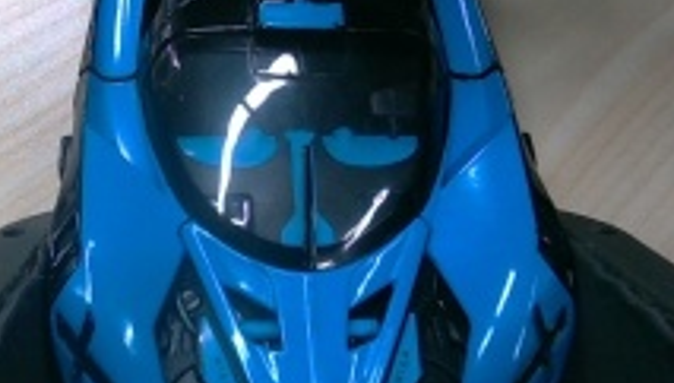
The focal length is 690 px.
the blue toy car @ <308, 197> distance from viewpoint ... 82 mm
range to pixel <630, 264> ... 80 mm
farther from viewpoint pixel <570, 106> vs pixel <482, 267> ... Pixel <570, 106>
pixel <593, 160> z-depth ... 133 mm
